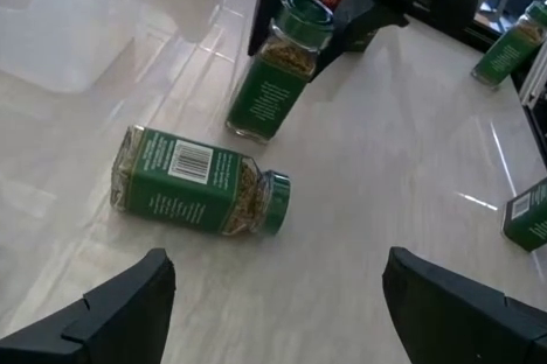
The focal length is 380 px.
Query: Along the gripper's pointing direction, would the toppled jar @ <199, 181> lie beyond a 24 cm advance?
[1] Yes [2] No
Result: [2]
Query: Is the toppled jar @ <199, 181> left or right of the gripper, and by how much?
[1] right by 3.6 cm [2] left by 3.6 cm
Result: [2]
